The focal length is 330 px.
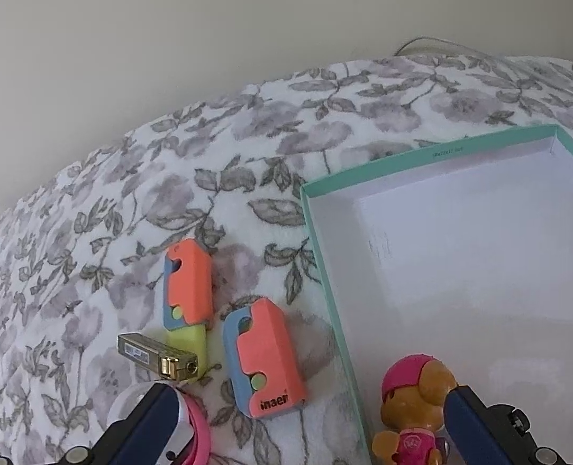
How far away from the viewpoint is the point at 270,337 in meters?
0.183

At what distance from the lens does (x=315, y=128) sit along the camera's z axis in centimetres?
31.1

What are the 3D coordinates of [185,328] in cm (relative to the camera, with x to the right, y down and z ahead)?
(-7.2, 6.5, 21.3)

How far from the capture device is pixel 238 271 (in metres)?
0.243

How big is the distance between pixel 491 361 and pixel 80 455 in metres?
0.197

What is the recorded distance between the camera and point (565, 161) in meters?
0.199

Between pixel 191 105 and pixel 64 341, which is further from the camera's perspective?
pixel 191 105

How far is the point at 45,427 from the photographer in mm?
218

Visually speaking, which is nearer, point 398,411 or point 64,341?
point 398,411

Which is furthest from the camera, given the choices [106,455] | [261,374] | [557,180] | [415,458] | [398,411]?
[557,180]

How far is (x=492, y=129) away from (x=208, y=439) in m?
0.343

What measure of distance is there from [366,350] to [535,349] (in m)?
0.106

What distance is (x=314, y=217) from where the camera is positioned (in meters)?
0.231

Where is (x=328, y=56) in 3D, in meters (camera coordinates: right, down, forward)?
(0.053, -0.248, 0.402)

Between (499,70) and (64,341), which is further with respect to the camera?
(499,70)

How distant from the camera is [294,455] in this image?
156 millimetres

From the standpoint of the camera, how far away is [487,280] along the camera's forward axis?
0.176m

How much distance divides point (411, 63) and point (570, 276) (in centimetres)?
30.6

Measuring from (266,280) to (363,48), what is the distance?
0.350m

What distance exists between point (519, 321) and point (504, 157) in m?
0.140

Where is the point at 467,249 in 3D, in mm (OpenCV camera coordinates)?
(119, 7, 191)

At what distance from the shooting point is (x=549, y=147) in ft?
0.694

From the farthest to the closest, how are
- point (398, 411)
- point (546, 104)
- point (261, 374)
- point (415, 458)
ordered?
point (546, 104) > point (261, 374) > point (398, 411) > point (415, 458)
